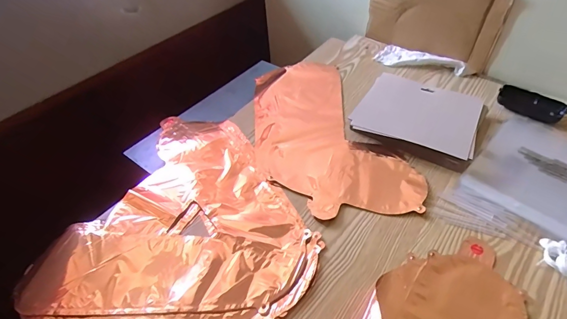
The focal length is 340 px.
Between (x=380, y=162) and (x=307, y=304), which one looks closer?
(x=307, y=304)

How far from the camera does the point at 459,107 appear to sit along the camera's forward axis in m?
0.635

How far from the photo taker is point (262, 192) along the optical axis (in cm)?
54.5

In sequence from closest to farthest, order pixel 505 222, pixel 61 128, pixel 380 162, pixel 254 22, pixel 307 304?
pixel 307 304, pixel 505 222, pixel 380 162, pixel 61 128, pixel 254 22

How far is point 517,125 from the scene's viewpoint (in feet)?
2.048

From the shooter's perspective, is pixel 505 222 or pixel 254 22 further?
pixel 254 22

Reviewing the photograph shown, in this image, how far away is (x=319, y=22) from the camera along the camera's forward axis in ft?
3.767

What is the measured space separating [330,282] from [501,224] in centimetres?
26.1

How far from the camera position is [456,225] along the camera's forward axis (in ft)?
1.609

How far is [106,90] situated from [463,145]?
843 mm

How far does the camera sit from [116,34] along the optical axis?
3.237 feet

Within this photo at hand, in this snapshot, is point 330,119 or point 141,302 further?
point 330,119

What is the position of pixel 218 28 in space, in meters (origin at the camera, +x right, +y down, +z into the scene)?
(-0.218, -0.441, 1.162)

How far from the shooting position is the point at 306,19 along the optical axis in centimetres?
114.1

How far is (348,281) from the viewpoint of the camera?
443 mm

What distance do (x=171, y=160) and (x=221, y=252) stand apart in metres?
0.212

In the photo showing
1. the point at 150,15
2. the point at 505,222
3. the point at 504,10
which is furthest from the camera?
the point at 150,15

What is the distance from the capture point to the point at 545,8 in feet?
2.012

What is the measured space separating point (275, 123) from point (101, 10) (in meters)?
0.549

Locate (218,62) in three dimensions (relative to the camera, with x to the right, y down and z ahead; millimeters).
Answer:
(-229, -342, 1217)

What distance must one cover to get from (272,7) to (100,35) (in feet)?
1.685

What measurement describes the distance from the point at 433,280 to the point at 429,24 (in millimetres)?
559

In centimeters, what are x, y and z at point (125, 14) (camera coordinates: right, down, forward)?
(-43.2, -39.5, 94.0)
